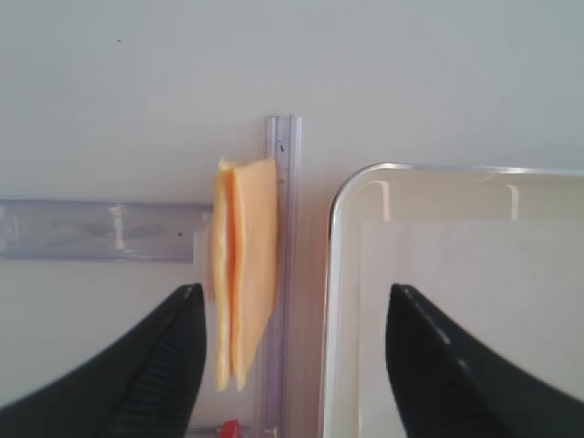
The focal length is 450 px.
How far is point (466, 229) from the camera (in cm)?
26.2
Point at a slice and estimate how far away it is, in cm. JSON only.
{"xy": [254, 180], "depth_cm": 18.2}
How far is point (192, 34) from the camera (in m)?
0.244
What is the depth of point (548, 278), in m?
0.266
